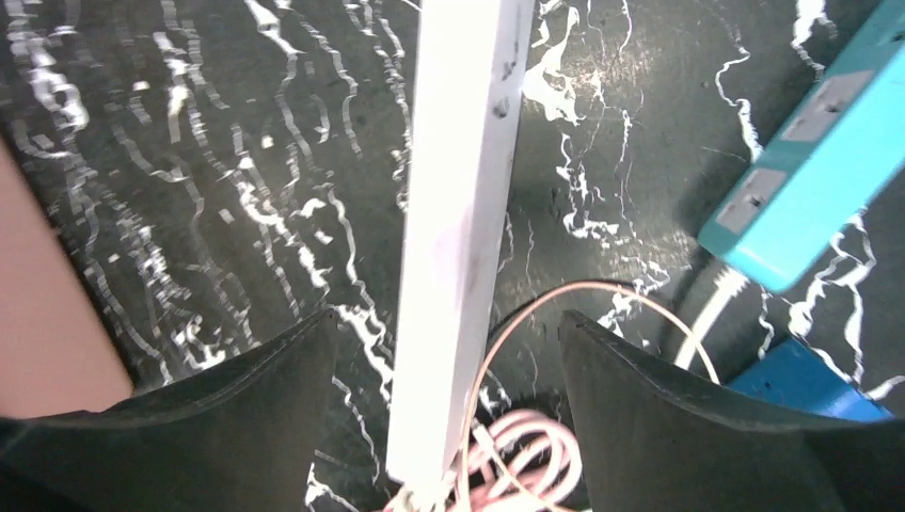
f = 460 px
- hand lateral shift for the white power strip at (473, 34) (cm; positive means left): -1
- forward gap from fingertips along the gripper's axis to the white power strip at (473, 34) (cm): 9
